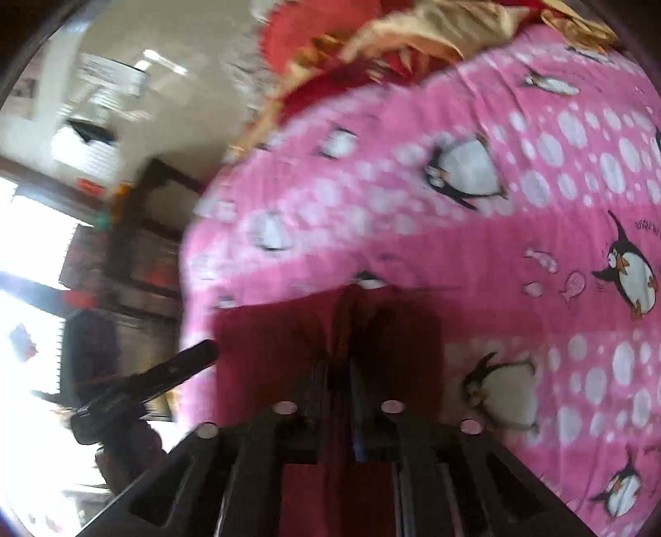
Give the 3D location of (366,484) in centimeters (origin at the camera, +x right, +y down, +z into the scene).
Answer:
(1.8, 10.4, 10.8)

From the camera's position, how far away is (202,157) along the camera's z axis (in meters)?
1.250

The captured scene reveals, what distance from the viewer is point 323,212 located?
204 mm

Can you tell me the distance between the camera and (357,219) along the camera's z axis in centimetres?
18.8

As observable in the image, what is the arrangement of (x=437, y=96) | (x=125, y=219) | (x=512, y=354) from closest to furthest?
(x=512, y=354) < (x=437, y=96) < (x=125, y=219)

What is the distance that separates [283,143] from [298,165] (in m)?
0.050

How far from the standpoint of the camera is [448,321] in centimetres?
14.7

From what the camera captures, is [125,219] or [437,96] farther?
[125,219]

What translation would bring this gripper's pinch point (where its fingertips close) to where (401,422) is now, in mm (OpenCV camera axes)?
(20, 3, -60)

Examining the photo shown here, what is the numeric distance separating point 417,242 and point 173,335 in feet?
7.279

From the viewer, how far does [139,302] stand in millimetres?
1583

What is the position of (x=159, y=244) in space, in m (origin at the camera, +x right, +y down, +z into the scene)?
(-1.558, -0.432, 1.878)

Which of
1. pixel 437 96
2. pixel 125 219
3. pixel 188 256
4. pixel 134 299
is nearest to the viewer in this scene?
pixel 437 96

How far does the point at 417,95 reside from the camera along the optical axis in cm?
15.3

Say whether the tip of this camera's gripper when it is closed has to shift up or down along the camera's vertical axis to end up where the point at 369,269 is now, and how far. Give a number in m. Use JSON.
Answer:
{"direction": "up", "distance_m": 0.054}

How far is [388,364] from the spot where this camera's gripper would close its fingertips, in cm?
3.7

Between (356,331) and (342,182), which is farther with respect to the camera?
(342,182)

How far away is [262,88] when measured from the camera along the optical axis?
23.83 inches

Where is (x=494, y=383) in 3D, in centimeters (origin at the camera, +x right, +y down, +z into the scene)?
(9.6, 5.3, 12.2)

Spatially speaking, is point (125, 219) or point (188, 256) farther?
point (125, 219)

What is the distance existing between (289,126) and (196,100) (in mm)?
1169

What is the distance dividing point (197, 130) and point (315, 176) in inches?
54.07

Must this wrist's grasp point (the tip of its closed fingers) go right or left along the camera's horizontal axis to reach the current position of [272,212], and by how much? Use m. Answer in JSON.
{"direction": "left", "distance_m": 0.062}

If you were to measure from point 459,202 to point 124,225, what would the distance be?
60.85 inches

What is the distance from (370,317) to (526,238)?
0.111 meters

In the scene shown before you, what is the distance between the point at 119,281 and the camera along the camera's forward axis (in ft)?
3.161

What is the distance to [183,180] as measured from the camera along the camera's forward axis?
1378 mm
